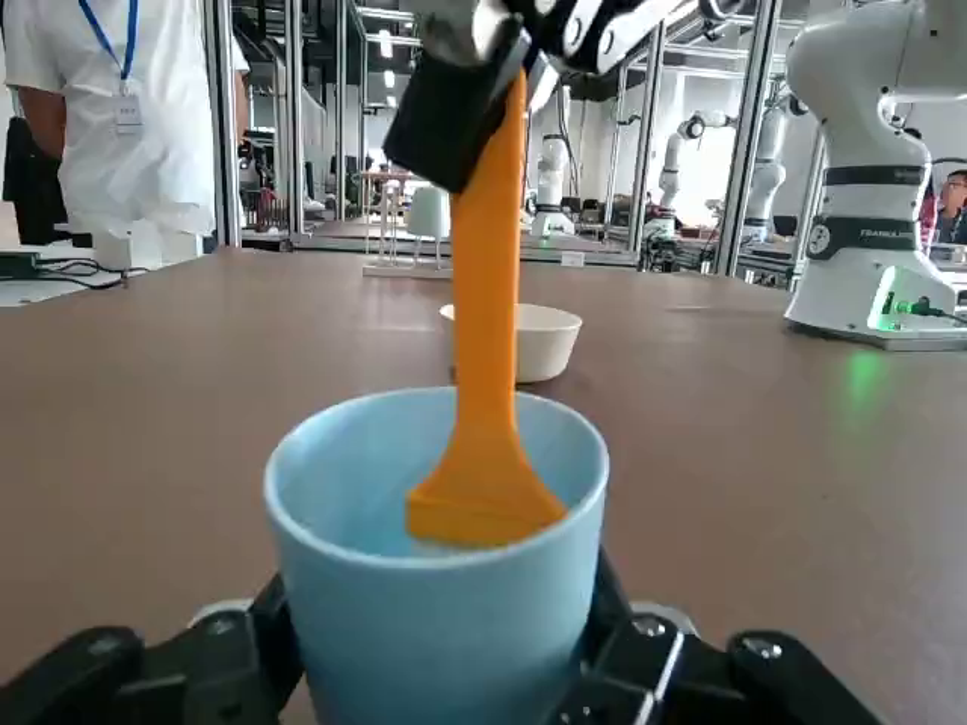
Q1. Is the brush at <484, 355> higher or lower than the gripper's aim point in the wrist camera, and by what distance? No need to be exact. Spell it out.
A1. six centimetres up

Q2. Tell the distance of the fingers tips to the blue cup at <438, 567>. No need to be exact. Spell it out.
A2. seven centimetres

